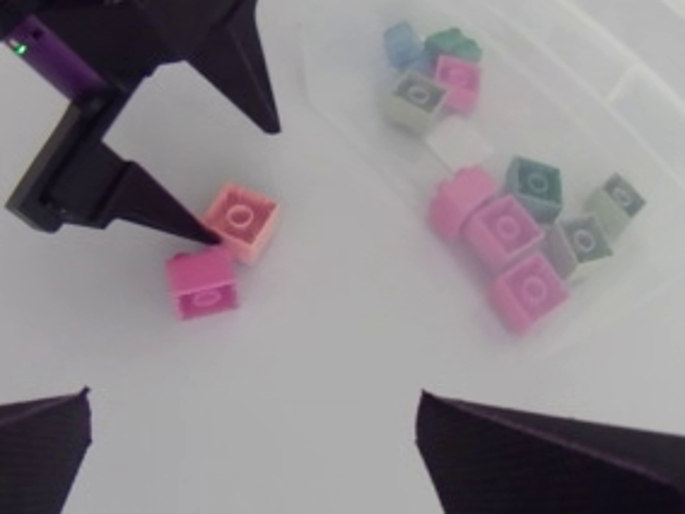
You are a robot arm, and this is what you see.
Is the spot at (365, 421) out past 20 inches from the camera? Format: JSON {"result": false}
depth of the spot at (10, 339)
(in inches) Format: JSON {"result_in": 9.8}
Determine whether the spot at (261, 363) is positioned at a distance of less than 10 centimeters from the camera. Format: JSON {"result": false}
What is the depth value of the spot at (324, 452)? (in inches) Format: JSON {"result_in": 9.7}
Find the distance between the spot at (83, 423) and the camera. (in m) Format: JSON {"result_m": 0.100}
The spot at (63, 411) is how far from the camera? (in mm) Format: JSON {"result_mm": 92}
